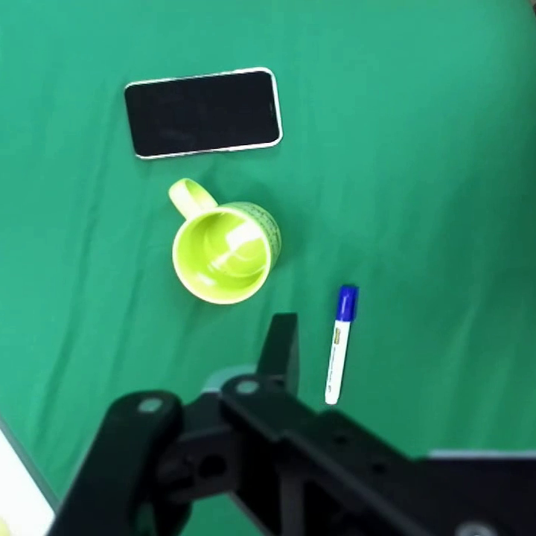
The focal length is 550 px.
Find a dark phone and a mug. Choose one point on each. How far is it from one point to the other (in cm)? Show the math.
Dark phone: pixel (212, 112), depth ≈ 54.3 cm
Mug: pixel (225, 248), depth ≈ 56.9 cm
Gap across the image ≈ 13.4 cm
Depth gap = 56.9 - 54.3 = 2.6 cm
Distance = √(gap across the image² + depth gap²) = √(13.4² + 2.6²) = 13.6 cm
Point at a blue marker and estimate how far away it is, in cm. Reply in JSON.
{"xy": [348, 291], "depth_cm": 56.8}
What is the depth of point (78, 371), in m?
0.601
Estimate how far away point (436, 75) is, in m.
0.538
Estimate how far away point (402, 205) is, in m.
0.562
